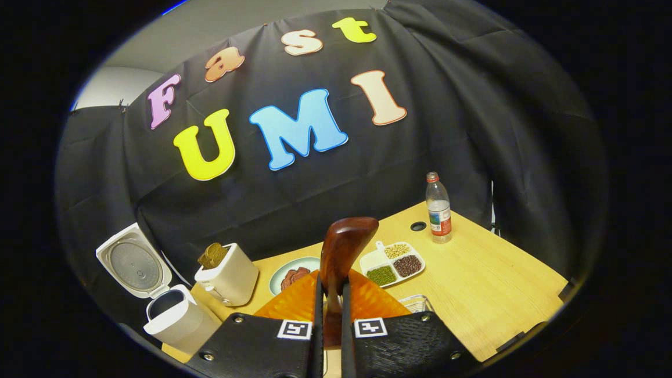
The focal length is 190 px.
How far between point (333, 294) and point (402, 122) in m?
0.82

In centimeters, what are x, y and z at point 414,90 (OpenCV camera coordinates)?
(37.2, -52.5, 70.9)

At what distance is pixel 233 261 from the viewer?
49.6cm

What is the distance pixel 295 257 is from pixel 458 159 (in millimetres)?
843

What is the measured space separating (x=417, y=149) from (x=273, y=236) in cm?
80.2

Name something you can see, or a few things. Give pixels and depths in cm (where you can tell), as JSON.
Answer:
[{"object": "chopstick holder", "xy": [416, 303], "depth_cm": 29.5}, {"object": "white toaster", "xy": [227, 275], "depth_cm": 43.4}, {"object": "water bottle", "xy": [438, 208]}, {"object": "wooden spoon", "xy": [344, 246], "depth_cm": 9.2}, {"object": "wooden table", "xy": [492, 292]}, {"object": "rice cooker", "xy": [178, 321]}]

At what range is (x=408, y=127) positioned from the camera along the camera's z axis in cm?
75.4

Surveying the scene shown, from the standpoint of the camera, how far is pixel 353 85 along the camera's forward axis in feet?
2.31

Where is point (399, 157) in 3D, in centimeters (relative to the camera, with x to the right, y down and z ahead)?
(28.1, -15.7, 77.6)

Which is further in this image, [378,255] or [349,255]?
[378,255]

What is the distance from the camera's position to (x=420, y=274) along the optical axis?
384 millimetres

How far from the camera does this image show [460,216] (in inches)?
20.48

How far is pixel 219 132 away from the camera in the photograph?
0.68 m

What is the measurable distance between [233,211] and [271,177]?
262 millimetres

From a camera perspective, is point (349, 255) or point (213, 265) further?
point (213, 265)

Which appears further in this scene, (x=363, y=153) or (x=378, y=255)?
(x=363, y=153)

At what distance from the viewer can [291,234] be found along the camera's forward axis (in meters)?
0.81

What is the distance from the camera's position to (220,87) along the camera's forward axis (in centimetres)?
62.8
